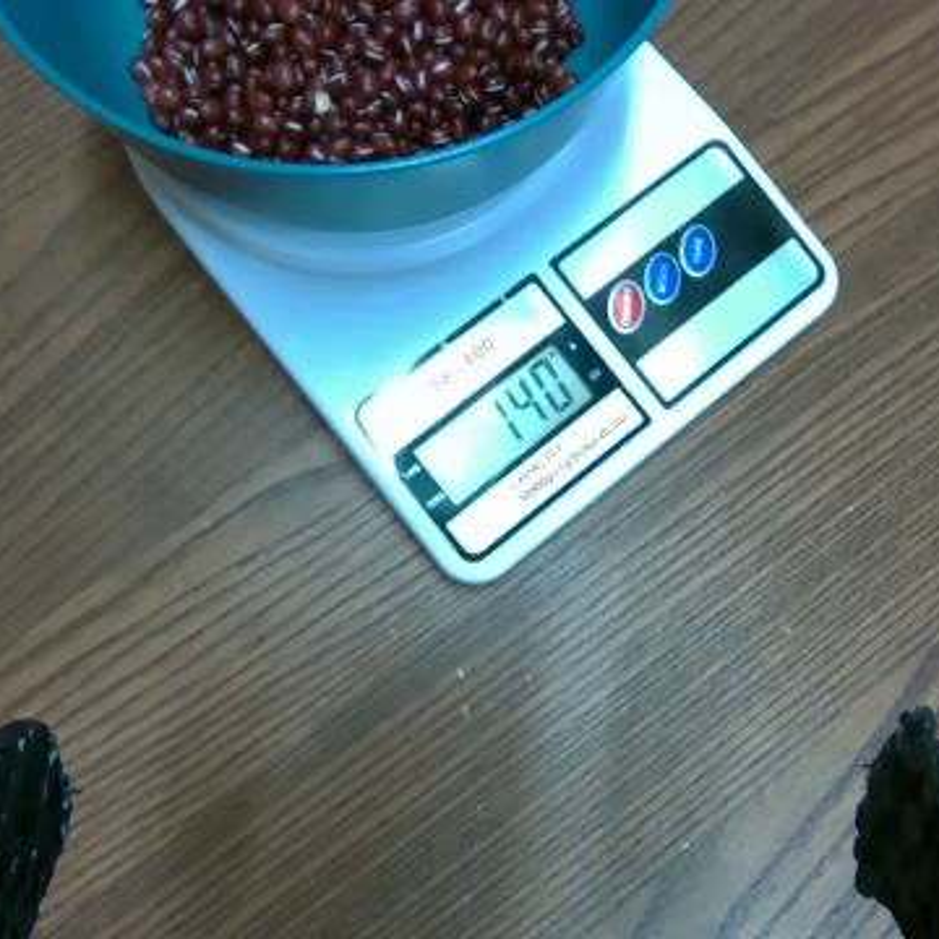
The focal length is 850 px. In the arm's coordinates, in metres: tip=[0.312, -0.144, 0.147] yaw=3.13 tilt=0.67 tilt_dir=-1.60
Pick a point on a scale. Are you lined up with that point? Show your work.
Scale: pixel (726, 288)
Going straight down, the gripper lands at: (469, 703)
Offset right in the image ≈ 0.076 m
Offset up in the image ≈ 0.122 m
Image right, in the arm's axes = (cos(yaw), sin(yaw)) = (cos(3.13), sin(3.13)) = (-1.000, 0.012)
Image up, in the arm's axes = (-sin(yaw), cos(yaw)) = (-0.012, -1.000)
Move = offset right × image right + offset up × image up = 0.076 × (-1.000, 0.012) + 0.122 × (-0.012, -1.000) = (-0.077, -0.121) m
Target = tip + move = (0.312, -0.144) + (-0.077, -0.121) = (0.235, -0.265) m
Length of the move = √((-0.077)² + (-0.121)²) = 0.143 m
Lined up (within 0.02 m)? 0.143 ≥ 0.02, so no
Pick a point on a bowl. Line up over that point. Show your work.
Bowl: pixel (348, 191)
Going straight down, the gripper lands at: (469, 703)
Offset right in the image ≈ -0.027 m
Offset up in the image ≈ 0.109 m
Image right, in the arm's axes = (cos(yaw), sin(yaw)) = (cos(3.13), sin(3.13)) = (-1.000, 0.012)
Image up, in the arm's axes = (-sin(yaw), cos(yaw)) = (-0.012, -1.000)
Move = offset right × image right + offset up × image up = -0.027 × (-1.000, 0.012) + 0.109 × (-0.012, -1.000) = (0.026, -0.109) m
Target = tip + move = (0.312, -0.144) + (0.026, -0.109) = (0.338, -0.253) m
Length of the move = √(0.026² + (-0.109)²) = 0.112 m
Lined up to begin with (within 0.02 m)? 0.112 ≥ 0.02, so no
